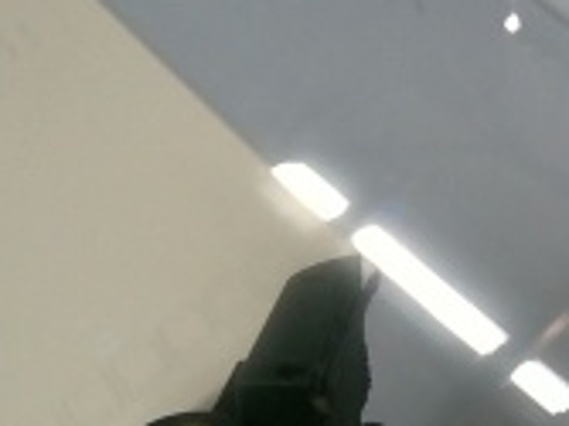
the surface at [291, 151] observed depth: 172 mm
Euclidean the surface at [127, 328]–the surface at [270, 386]: 83 mm
the surface at [301, 15] range from camera: 198 mm
depth of the surface at [553, 291]: 140 mm
